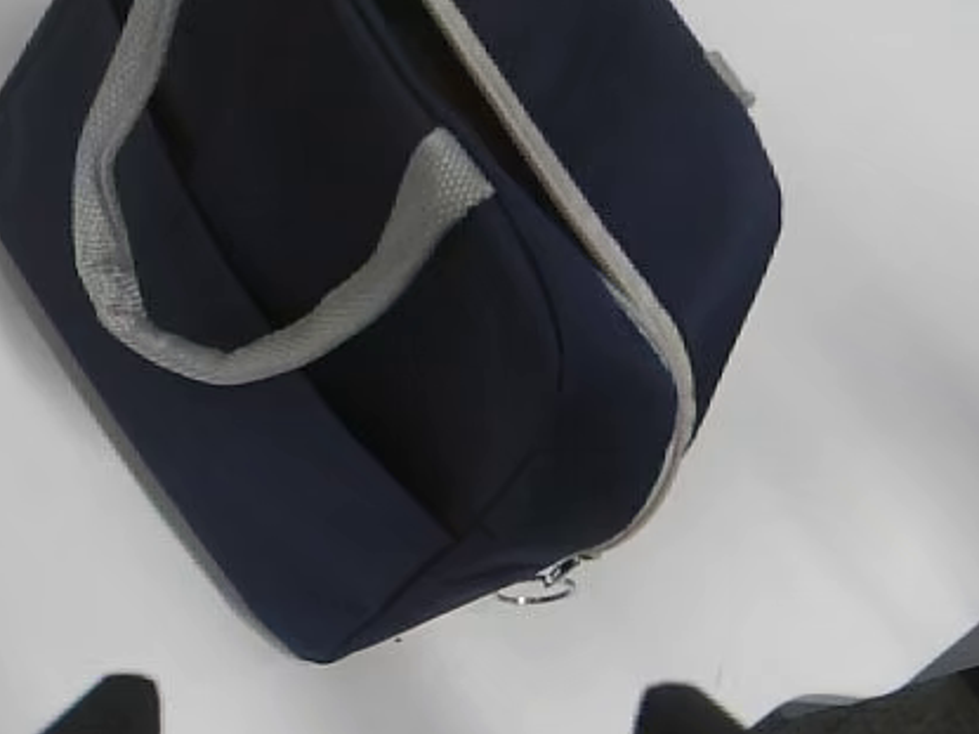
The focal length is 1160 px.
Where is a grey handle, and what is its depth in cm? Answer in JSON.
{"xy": [444, 182], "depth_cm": 26.9}
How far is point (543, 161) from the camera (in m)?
0.28
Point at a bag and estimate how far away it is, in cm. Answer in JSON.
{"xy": [397, 241], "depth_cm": 28.2}
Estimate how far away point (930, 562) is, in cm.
53.7
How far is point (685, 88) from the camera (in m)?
0.33
